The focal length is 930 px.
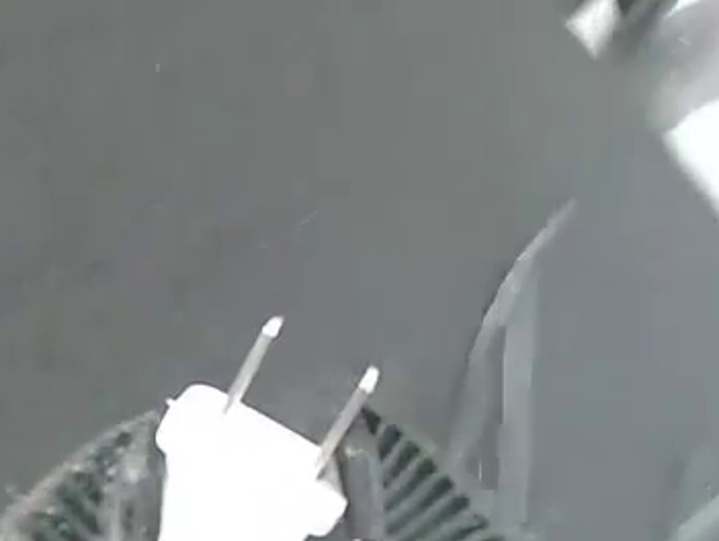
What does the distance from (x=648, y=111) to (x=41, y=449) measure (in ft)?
0.95

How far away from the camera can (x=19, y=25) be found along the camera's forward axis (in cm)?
26.1

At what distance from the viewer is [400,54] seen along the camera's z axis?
1.111 feet

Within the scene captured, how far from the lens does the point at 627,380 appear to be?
36.9cm

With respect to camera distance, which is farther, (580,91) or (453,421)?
(580,91)

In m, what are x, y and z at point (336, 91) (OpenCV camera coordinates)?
(-0.008, -0.061, 0.320)

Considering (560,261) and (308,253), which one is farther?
(560,261)

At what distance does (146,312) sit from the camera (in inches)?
10.37

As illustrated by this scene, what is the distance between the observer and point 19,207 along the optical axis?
9.83 inches

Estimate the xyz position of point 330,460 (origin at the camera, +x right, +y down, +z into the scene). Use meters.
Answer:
(-0.004, 0.024, 0.118)

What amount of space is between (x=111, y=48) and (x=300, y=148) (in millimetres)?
67

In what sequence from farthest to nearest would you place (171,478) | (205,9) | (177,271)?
(205,9)
(177,271)
(171,478)

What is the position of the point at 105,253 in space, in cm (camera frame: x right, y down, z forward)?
(-7.2, -0.5, 26.1)

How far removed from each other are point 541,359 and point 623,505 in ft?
0.21

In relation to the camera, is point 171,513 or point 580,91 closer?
point 171,513

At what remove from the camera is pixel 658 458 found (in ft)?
1.22

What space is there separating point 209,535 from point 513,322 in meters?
0.24

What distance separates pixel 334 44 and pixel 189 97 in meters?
0.06

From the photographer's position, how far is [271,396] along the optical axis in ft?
0.92

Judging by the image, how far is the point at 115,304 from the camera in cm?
25.9

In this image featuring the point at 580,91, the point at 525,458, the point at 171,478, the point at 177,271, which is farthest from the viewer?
the point at 580,91

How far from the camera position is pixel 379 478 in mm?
108

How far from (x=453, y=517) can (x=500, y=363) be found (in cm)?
23.7
